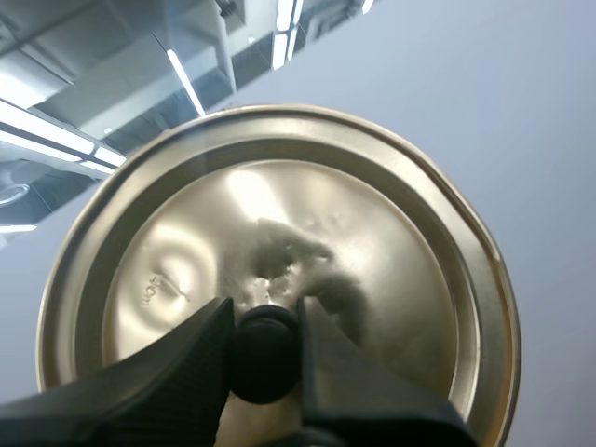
farthest of the surface at column 142, row 69 and the surface at column 264, row 372: The surface at column 142, row 69.
nearer of the surface at column 98, row 115 and the surface at column 538, row 325: The surface at column 538, row 325.
depth at the surface at column 541, row 116: 15.7 inches.
the surface at column 562, row 129 observed depth: 15.8 inches.
Euclidean distance the surface at column 521, row 414 to the surface at column 538, row 325: 4.2 inches.
the surface at column 521, row 414 depth from viewpoint: 16.4 inches.
